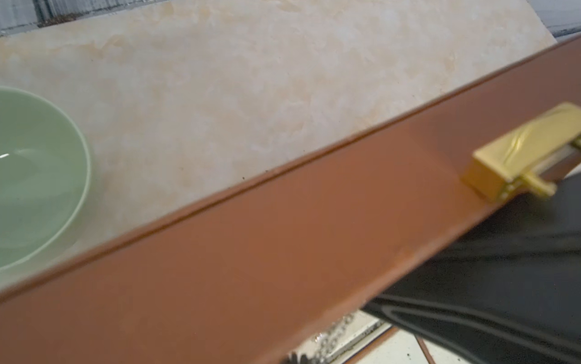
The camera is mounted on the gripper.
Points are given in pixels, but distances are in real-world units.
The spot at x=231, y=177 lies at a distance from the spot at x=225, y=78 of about 96 mm.
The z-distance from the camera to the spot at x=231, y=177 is 269 mm.
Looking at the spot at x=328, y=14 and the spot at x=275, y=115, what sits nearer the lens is the spot at x=275, y=115.
